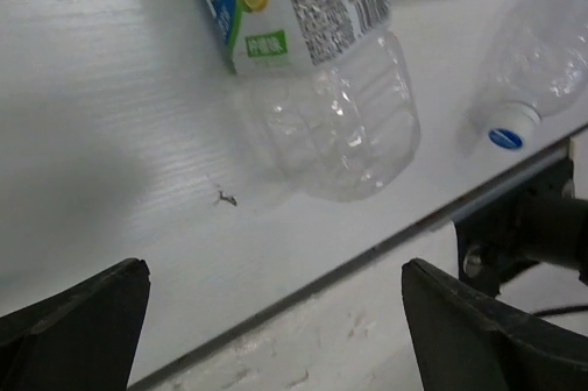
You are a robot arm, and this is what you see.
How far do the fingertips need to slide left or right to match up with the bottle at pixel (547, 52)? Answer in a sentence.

For the fingers to line up with the bottle at pixel (547, 52), the hand should shift 19.3 cm to the right.

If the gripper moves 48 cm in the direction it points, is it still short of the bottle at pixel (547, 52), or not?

No

